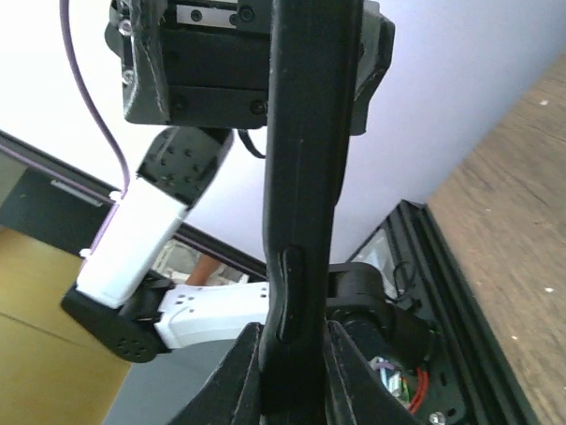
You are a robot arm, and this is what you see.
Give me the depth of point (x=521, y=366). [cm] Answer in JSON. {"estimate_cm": 32.3}
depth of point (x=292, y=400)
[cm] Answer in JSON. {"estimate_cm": 6.9}
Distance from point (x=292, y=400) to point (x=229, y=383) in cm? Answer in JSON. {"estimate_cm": 1.5}
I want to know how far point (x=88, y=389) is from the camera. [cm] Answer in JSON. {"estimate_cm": 297.8}
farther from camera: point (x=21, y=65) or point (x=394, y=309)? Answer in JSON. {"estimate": "point (x=21, y=65)"}
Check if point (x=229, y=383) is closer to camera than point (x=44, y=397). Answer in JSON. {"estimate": true}
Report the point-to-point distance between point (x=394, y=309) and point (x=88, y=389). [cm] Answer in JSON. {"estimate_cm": 336.8}
